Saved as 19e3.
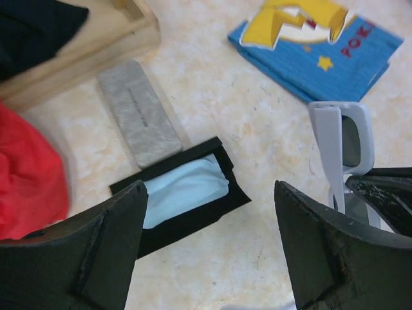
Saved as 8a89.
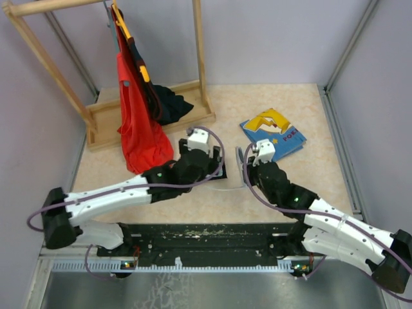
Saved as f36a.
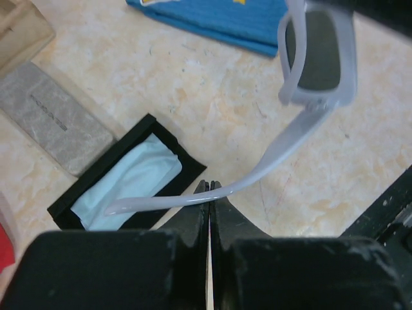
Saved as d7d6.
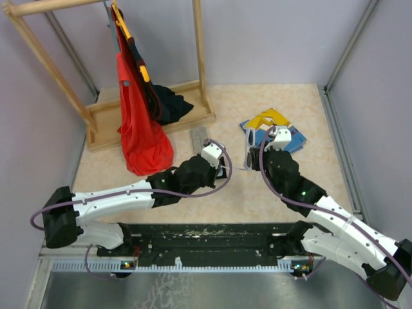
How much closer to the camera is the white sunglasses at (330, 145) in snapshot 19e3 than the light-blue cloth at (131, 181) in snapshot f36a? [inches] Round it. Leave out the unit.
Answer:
5
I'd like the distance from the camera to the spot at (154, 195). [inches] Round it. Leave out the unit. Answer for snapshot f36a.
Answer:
12
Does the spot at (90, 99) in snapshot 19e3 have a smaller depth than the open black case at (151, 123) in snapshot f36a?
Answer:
no
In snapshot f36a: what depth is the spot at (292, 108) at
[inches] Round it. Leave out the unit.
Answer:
14
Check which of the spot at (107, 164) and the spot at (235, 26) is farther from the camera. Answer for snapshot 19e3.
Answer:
spot at (235, 26)
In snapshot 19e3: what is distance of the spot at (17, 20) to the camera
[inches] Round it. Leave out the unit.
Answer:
14
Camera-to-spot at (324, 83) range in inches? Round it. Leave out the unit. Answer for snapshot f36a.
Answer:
6
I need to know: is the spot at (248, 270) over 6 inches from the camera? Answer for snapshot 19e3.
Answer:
yes
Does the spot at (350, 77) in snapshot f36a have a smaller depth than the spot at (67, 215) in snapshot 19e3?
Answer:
yes
